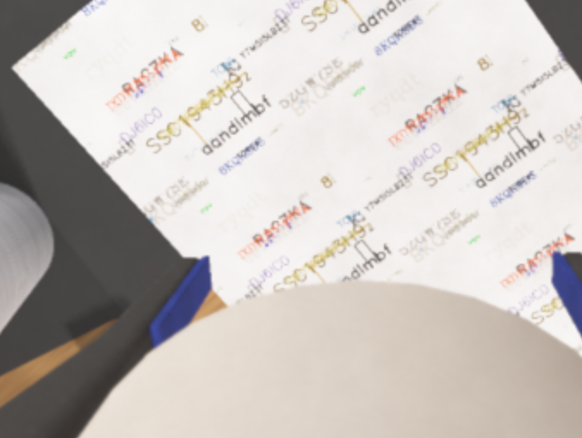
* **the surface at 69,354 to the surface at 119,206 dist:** 3.4 inches
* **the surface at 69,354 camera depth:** 13.7 inches
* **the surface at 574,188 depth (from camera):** 11.1 inches
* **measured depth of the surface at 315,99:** 11.2 inches
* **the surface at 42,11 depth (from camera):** 11.3 inches
